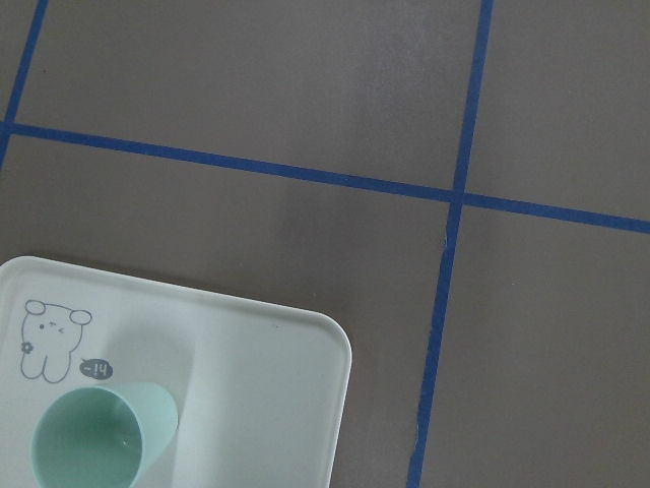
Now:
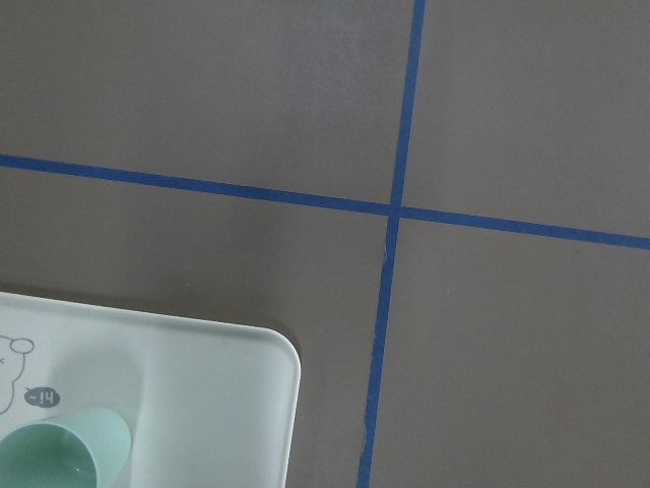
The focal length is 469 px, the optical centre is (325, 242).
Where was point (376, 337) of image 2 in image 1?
[433, 329]
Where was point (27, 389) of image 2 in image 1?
[83, 360]
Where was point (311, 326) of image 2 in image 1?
[364, 314]
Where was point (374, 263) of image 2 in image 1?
[433, 252]
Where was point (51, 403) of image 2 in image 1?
[104, 375]
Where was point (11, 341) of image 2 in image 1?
[71, 311]
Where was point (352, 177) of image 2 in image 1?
[413, 161]
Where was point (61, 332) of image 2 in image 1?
[117, 306]
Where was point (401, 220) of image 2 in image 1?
[464, 207]
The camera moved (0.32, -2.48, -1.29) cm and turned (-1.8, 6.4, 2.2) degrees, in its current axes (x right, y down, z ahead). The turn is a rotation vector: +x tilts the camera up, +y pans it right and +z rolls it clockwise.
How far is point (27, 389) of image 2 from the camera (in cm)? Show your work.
Match in image 1: (83, 360)
Lens distortion: small
Corrected for the turn = (83, 360) rotated by (1.8, -6.4, -2.2) degrees = (20, 363)
Disparity in y = 363 - 389 = -26 px
Pixels from centre = 363 - 242 = 121 px
Depth = (focal length * move down - pixels from centre * move ahead) / disparity = (469 * (-2.48) - 121 * (-1.29)) / (-26) = (-1163.12 - (-156.09)) / (-26) = -1007.03 / (-26) = 38.7 cm
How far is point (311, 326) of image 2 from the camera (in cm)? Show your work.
Match in image 1: (364, 314)
Lens distortion: small
Corrected for the turn = (364, 314) rotated by (1.8, -6.4, -2.2) degrees = (314, 298)
Disparity in y = 298 - 326 = -28 px
Pixels from centre = 298 - 242 = 56 px
Depth = (focal length * move down - pixels from centre * move ahead) / disparity = (469 * (-2.48) - 56 * (-1.29)) / (-28) = (-1163.12 - (-72.24)) / (-28) = -1090.88 / (-28) = 39.0 cm
